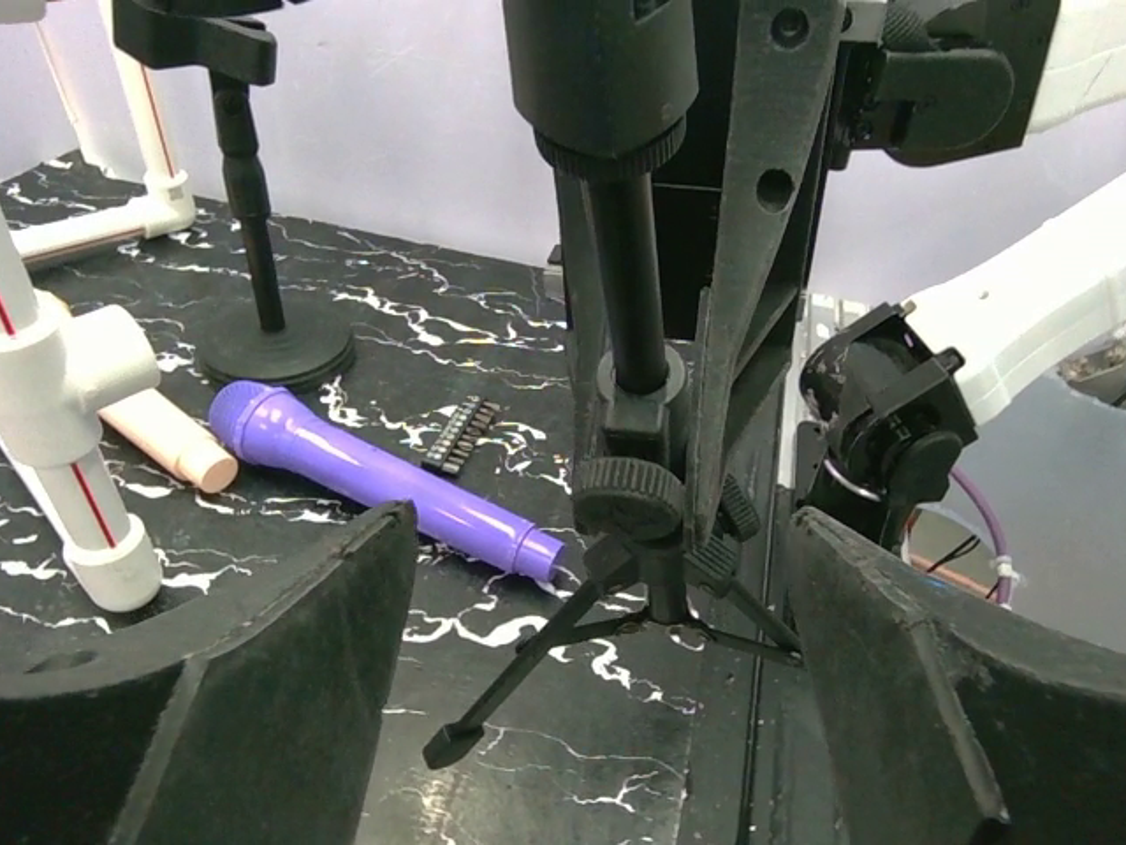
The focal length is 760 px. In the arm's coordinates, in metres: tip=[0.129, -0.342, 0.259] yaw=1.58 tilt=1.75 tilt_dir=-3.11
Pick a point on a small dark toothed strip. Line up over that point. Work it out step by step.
Small dark toothed strip: at (472, 421)
Spot straight below the gripper: (598, 520)
Offset right in the image ≈ -0.065 m
Offset up in the image ≈ 0.303 m
Image right, in the arm's axes = (cos(yaw), sin(yaw)) = (cos(1.58), sin(1.58)) = (-0.009, 1.000)
Image up, in the arm's axes = (-sin(yaw), cos(yaw)) = (-1.000, -0.009)
Move = offset right × image right + offset up × image up = -0.065 × (-0.009, 1.000) + 0.303 × (-1.000, -0.009) = (-0.302, -0.068) m
New position = tip + move = (0.129, -0.342) + (-0.302, -0.068) = (-0.173, -0.410) m
Distance to move = √((-0.302)² + (-0.068)²) = 0.310 m
Lined up already (within 0.02 m)? 0.310 ≥ 0.02, so no
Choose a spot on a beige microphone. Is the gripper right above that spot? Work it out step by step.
Beige microphone: at (145, 418)
Spot straight below the gripper: (598, 520)
Offset right in the image ≈ -0.257 m
Offset up in the image ≈ 0.252 m
Image right, in the arm's axes = (cos(yaw), sin(yaw)) = (cos(1.58), sin(1.58)) = (-0.009, 1.000)
Image up, in the arm's axes = (-sin(yaw), cos(yaw)) = (-1.000, -0.009)
Move = offset right × image right + offset up × image up = -0.257 × (-0.009, 1.000) + 0.252 × (-1.000, -0.009) = (-0.250, -0.259) m
New position = tip + move = (0.129, -0.342) + (-0.250, -0.259) = (-0.121, -0.601) m
Distance to move = √((-0.250)² + (-0.259)²) = 0.360 m
Lined up (within 0.02 m)? 0.360 ≥ 0.02, so no
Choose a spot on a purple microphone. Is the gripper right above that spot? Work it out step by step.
Purple microphone: at (270, 430)
Spot straight below the gripper: (598, 520)
Offset right in the image ≈ -0.177 m
Offset up in the image ≈ 0.242 m
Image right, in the arm's axes = (cos(yaw), sin(yaw)) = (cos(1.58), sin(1.58)) = (-0.009, 1.000)
Image up, in the arm's axes = (-sin(yaw), cos(yaw)) = (-1.000, -0.009)
Move = offset right × image right + offset up × image up = -0.177 × (-0.009, 1.000) + 0.242 × (-1.000, -0.009) = (-0.240, -0.179) m
New position = tip + move = (0.129, -0.342) + (-0.240, -0.179) = (-0.111, -0.521) m
Distance to move = √((-0.240)² + (-0.179)²) = 0.299 m
Lined up (within 0.02 m)? 0.299 ≥ 0.02, so no
